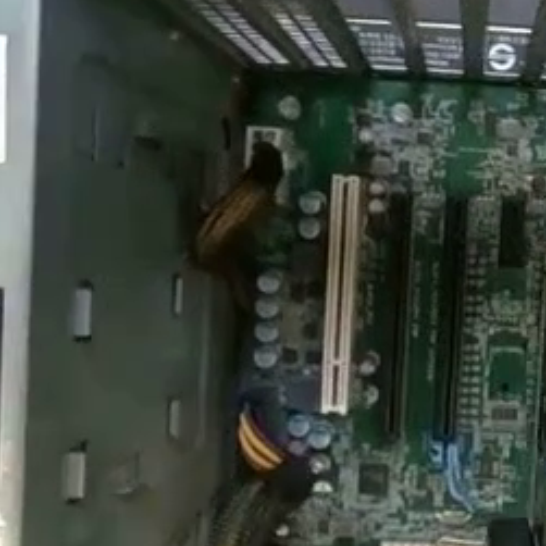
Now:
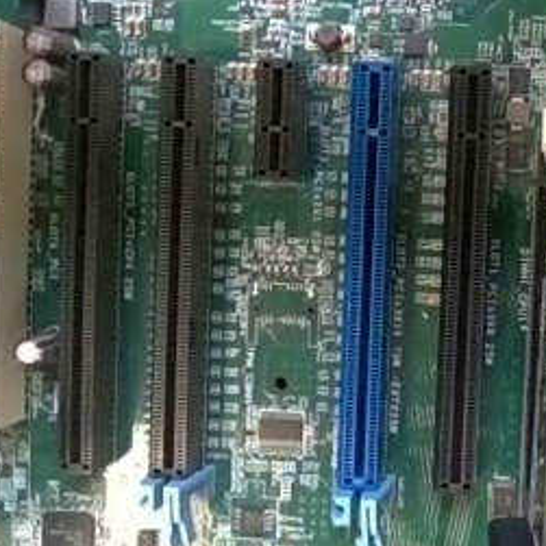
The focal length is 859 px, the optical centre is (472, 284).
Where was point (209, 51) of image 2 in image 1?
[465, 189]
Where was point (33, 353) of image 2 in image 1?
[369, 368]
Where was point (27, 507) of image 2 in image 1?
[349, 460]
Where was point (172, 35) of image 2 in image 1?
[444, 180]
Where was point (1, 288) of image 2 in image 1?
[351, 331]
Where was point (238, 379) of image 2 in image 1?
[479, 384]
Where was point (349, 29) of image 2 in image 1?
out of view
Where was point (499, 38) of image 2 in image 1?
out of view
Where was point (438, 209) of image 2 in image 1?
out of view
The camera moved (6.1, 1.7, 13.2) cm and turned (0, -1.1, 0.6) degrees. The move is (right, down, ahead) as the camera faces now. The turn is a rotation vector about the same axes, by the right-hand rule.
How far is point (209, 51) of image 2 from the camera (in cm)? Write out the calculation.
In image 1: (465, 189)
Lens distortion: small
With the camera's turn undone = (465, 189) rotated by (0, 1.1, -0.6) degrees = (480, 189)
Disparity in x = 480 - 209 = 271 px
Pixels from centre = 480 - 472 = 8 px
Depth = (focal length * move right - pixels from centre * move ahead) / disparity = (859 * 6.1 - 8 * 13.2) / 271 = (5239.9 - 105.6) / 271 = 5134.3 / 271 = 18.9 cm
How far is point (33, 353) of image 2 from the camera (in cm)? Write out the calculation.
In image 1: (369, 368)
Lens distortion: small
With the camera's turn undone = (369, 368) rotated by (0, 1.1, -0.6) degrees = (387, 369)
Disparity in x = 387 - 33 = 354 px
Pixels from centre = 387 - 472 = -85 px
Depth = (focal length * move right - pixels from centre * move ahead) / disparity = (859 * 6.1 - (-85) * 13.2) / 354 = (5239.9 - (-1122)) / 354 = 6361.9 / 354 = 18.0 cm
